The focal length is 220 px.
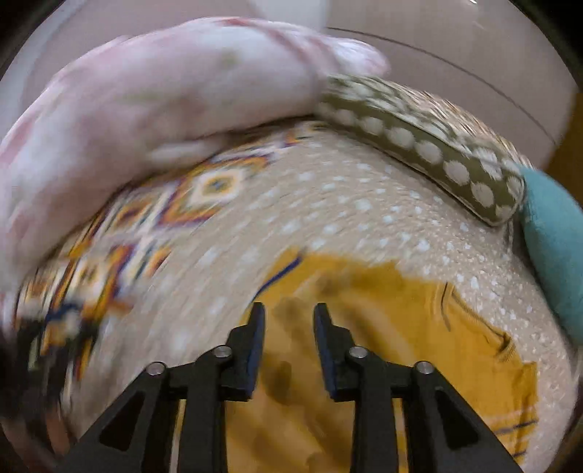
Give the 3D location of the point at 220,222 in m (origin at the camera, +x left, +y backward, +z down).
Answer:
(0.080, -0.258, -0.032)

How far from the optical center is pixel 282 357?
156mm

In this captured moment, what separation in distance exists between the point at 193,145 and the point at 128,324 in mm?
270

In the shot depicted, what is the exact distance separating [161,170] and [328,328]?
14.11 inches

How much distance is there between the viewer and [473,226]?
0.878 feet

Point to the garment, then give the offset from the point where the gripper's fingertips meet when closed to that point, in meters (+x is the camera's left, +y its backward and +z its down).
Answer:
(408, 327), offset (-0.106, -0.040, 0.032)

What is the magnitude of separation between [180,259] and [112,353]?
5.35 inches

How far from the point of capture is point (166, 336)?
0.595 ft

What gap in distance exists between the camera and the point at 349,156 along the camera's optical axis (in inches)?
13.52

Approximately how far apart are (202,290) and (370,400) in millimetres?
192

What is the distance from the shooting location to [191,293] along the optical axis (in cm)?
20.7

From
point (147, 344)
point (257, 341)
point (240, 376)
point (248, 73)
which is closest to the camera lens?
point (240, 376)

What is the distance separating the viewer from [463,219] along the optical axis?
0.276 meters

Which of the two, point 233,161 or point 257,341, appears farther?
point 233,161

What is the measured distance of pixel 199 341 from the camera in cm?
18.2

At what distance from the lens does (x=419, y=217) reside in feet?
0.898

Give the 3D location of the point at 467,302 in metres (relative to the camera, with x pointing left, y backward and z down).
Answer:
(-0.220, -0.203, 0.064)

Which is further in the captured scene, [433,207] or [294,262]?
[433,207]
